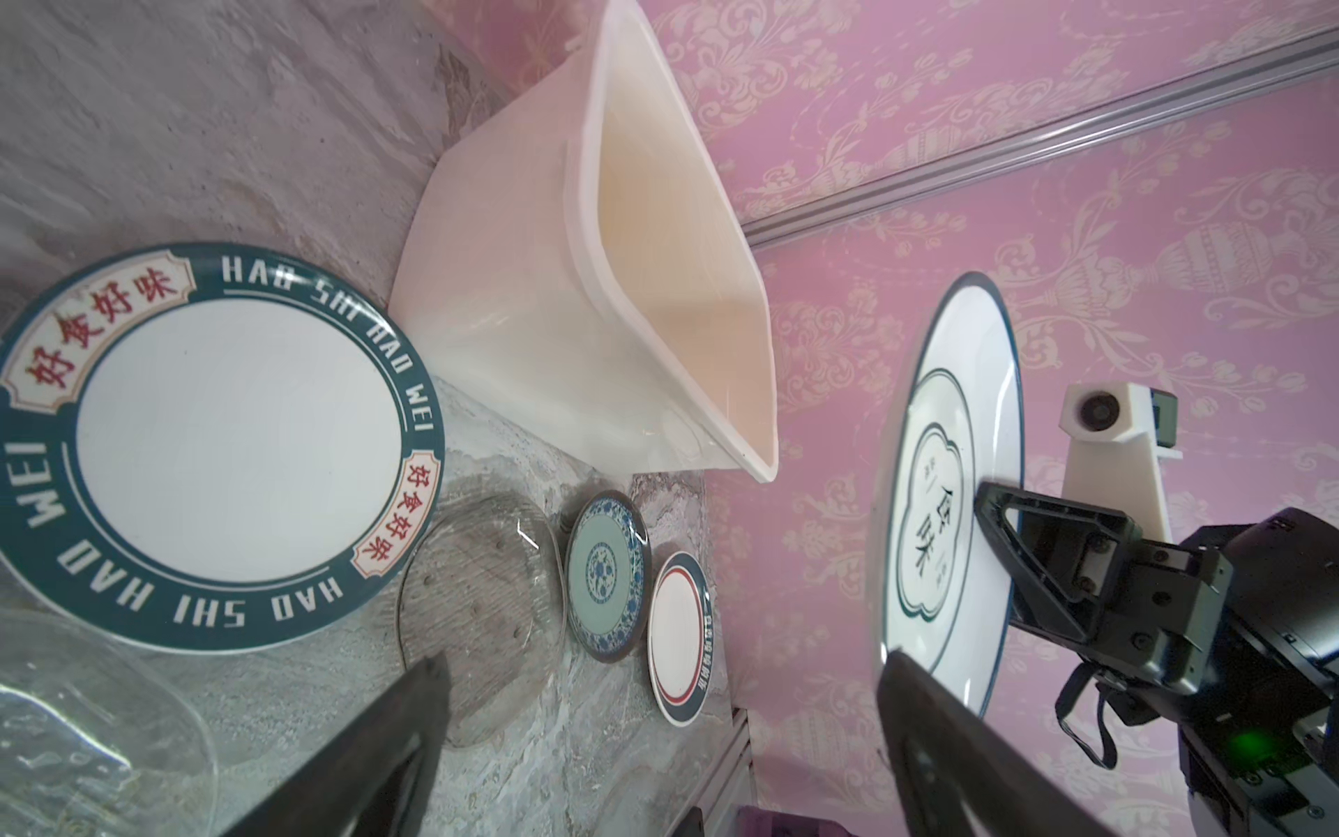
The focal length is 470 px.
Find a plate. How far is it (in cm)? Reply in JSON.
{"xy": [225, 443], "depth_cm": 22.4}
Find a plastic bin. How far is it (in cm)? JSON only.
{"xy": [579, 298], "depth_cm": 23.7}
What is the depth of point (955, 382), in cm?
19.0
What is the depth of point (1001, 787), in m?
0.062
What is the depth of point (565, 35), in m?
0.441
